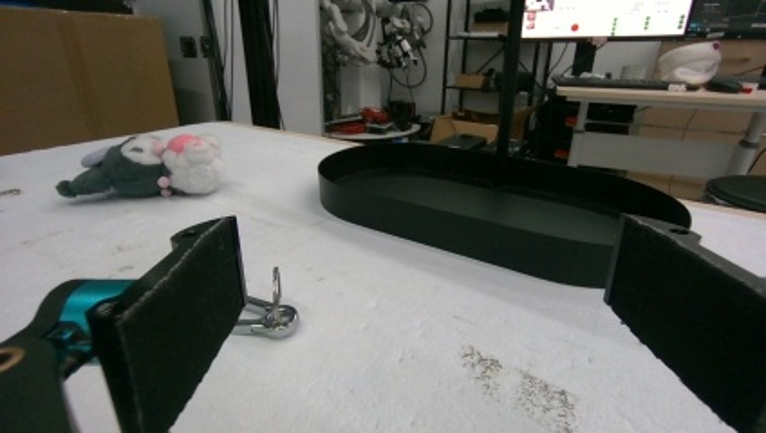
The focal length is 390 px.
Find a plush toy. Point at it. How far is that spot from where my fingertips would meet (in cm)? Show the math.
Where the fingertips would meet: at (414, 238), depth ≈ 11.2 cm
Plush toy: at (145, 166), depth ≈ 34.3 cm
Ahead = object depth - fingertip depth = 34.3 - 11.2 = 23.1 cm
Right of the fingertips ≈ -21.7 cm
Down from the fingertips ≈ -5.0 cm
Distance = √(ahead² + right² + down²) = √(23.1² + (-21.7)² + (-5.0)²) = 32.1 cm
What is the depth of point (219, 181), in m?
0.369
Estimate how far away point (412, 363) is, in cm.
17.5
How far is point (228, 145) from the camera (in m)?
0.555
